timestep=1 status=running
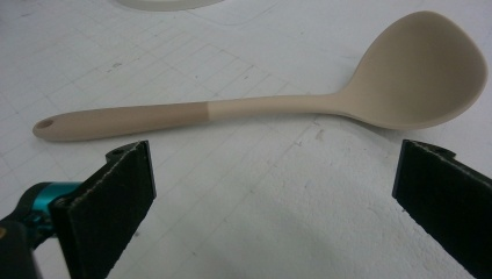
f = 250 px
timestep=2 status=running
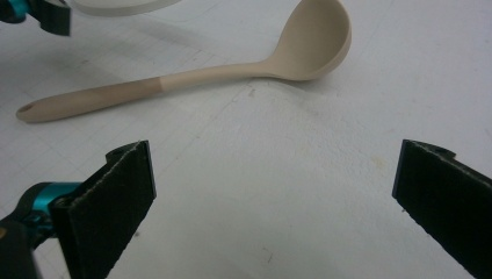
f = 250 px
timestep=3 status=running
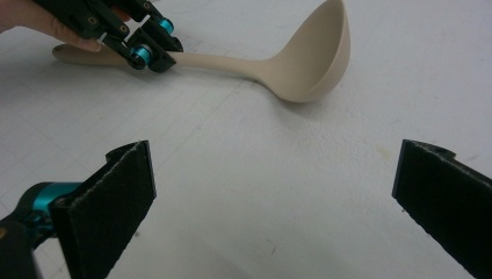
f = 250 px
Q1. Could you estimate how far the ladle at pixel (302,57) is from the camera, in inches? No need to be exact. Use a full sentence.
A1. Looking through the camera, the ladle at pixel (302,57) is about 8 inches away.

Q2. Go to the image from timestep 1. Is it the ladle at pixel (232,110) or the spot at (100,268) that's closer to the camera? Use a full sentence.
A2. Looking at the ladle at pixel (232,110) and the spot at (100,268), what sits nearer the lens is the spot at (100,268).

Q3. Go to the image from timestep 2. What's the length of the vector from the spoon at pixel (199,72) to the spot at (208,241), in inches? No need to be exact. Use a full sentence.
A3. The distance of the spoon at pixel (199,72) from the spot at (208,241) is about 6 inches.

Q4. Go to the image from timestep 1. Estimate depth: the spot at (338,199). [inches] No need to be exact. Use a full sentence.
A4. The spot at (338,199) appears at a camera distance of 6 inches.

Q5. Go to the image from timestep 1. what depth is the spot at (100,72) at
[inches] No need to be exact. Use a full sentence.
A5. The spot at (100,72) lies at roughly 9 inches from the camera.

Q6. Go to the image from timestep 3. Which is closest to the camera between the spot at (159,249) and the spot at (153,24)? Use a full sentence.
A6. Out of the spot at (159,249) and the spot at (153,24), closest to the camera is the spot at (159,249).

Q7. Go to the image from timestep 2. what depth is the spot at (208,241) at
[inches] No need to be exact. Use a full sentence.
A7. Relative to the camera, the spot at (208,241) sits at a depth of 6 inches.

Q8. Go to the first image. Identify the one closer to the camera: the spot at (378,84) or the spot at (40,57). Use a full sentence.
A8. Between the spot at (378,84) and the spot at (40,57), the one more in the foreground is the spot at (378,84).

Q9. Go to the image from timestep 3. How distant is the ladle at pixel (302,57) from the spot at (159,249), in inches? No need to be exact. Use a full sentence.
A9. The real-world distance between the spot at (159,249) and the ladle at pixel (302,57) is approximately 7 inches.

